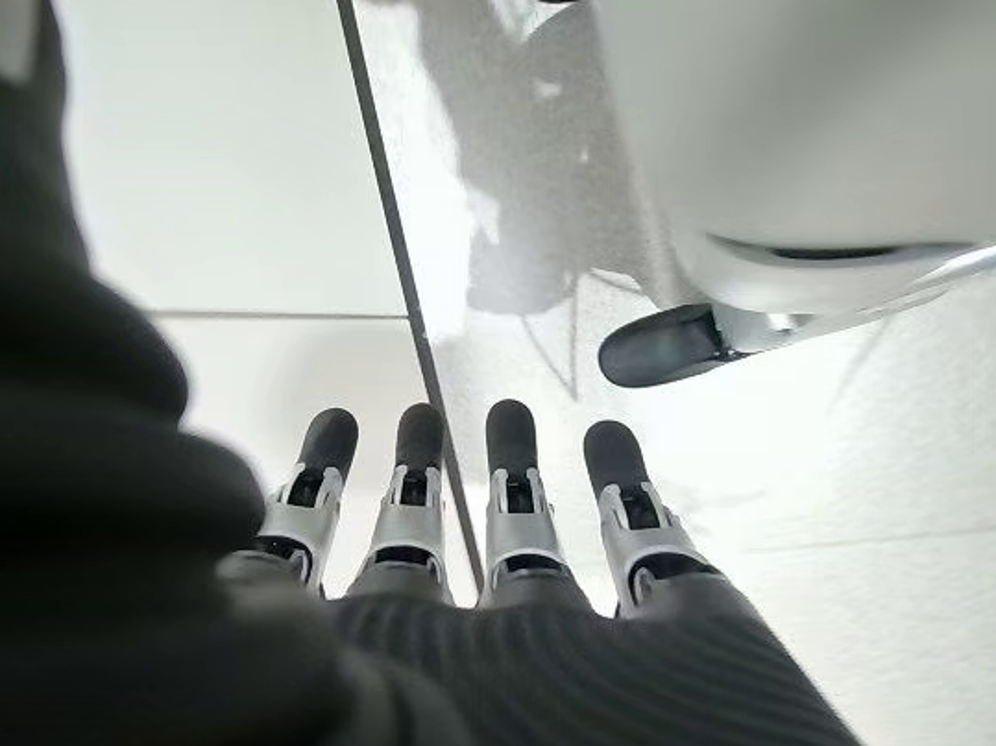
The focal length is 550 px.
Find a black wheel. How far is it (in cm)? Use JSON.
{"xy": [668, 346], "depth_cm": 49.3}
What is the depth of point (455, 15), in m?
0.541
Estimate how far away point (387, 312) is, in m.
0.486
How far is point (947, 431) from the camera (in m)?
0.470
